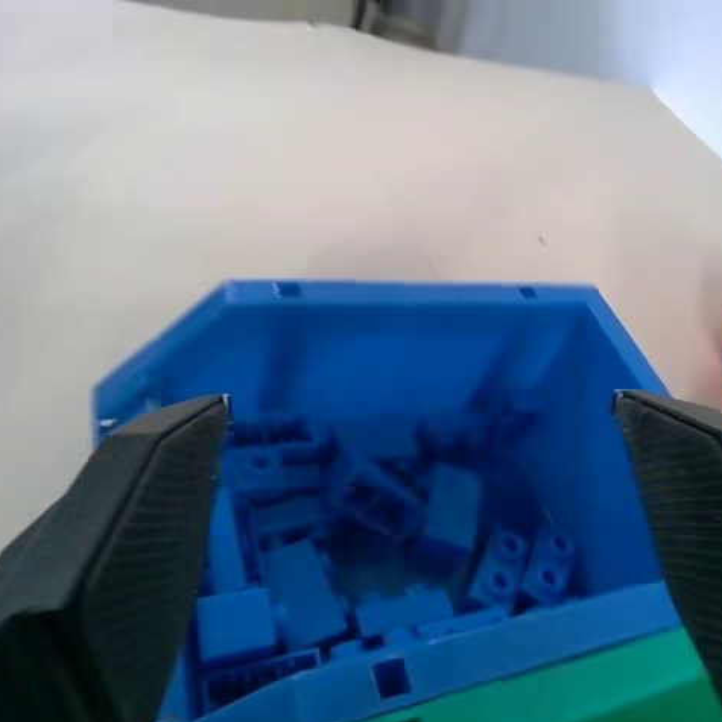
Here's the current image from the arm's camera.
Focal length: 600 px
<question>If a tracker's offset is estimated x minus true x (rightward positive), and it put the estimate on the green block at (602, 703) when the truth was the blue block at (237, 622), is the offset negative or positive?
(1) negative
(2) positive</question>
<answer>(2)</answer>
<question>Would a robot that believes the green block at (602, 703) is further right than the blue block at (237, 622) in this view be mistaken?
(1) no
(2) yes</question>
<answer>(1)</answer>
